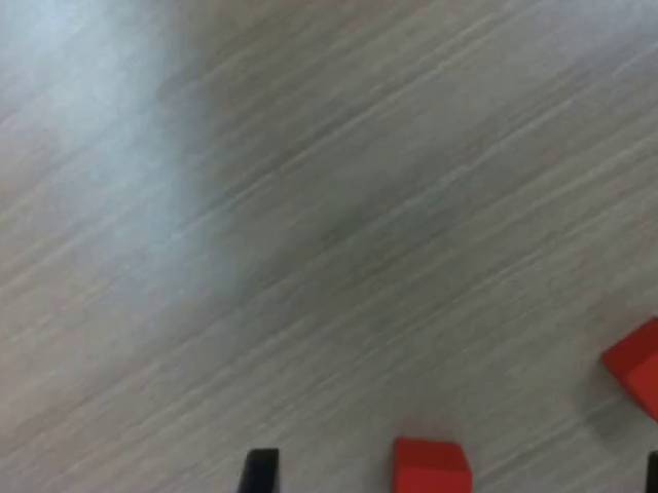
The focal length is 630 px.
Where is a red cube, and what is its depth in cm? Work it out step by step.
Pixel: (428, 466)
Edges: (395, 465), (468, 465)
Span in pixels = 468 - 395 = 73 px
True span: about 2.6 cm
Distance from the camera = focal length * true span / span in pixels = 630 * 2.6 / 73 = 22.4 cm
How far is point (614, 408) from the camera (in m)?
0.237
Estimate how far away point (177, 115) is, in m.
0.239
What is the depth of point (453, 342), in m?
0.239
